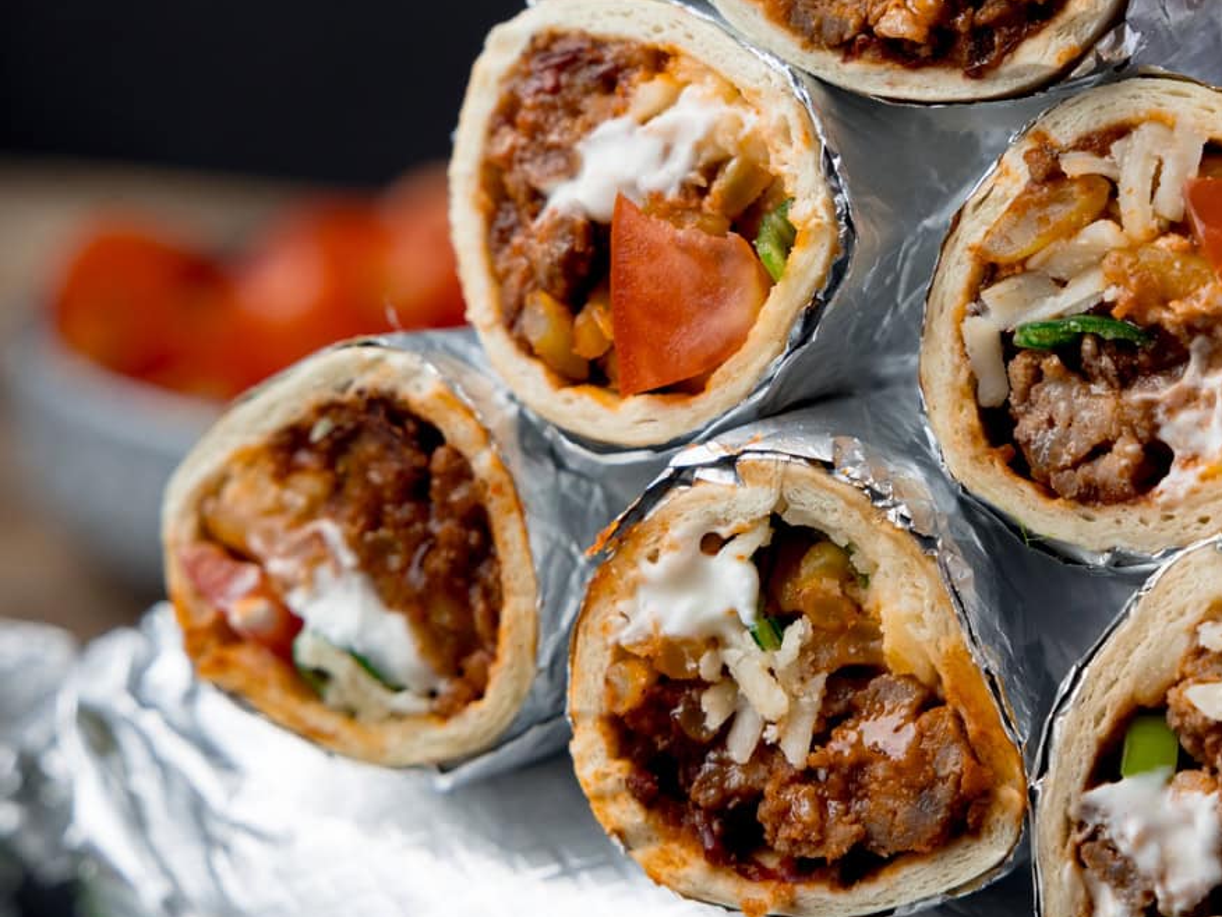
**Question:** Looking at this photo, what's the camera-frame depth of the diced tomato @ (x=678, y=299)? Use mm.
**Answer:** Around 226 mm.

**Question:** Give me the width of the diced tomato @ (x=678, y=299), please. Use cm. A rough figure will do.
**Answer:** Somewhere near 1 cm.

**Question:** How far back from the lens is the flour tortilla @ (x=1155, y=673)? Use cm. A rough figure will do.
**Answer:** Estimated at 21 cm.

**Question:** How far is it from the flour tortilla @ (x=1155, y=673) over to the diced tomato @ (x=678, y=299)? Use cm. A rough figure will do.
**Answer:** My estimate is 4 cm.

